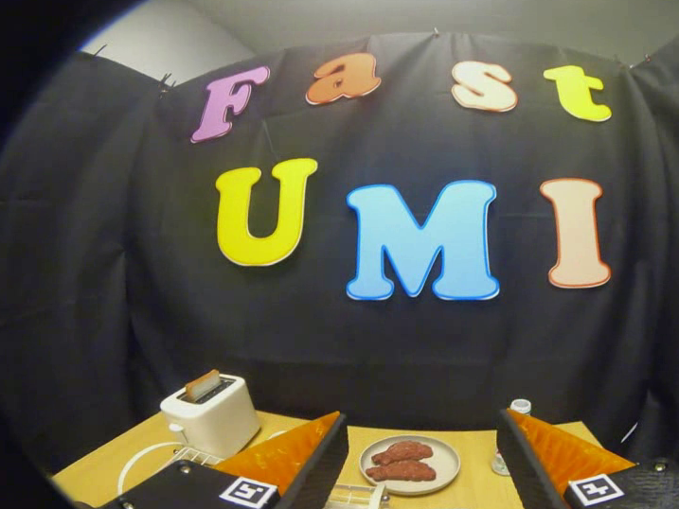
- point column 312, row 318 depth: 70.8 cm
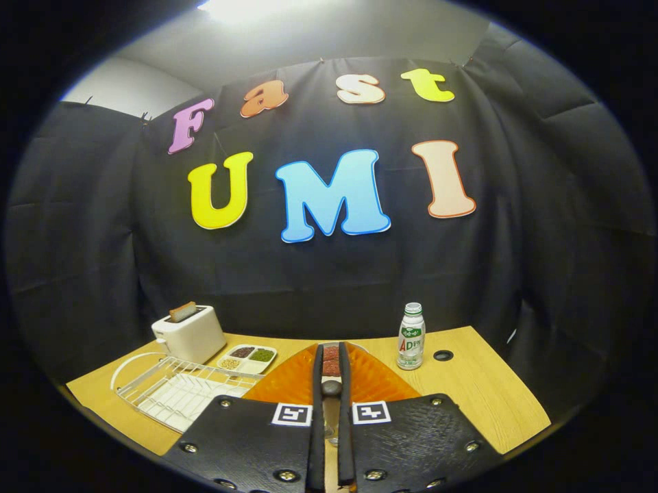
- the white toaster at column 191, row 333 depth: 48.6 cm
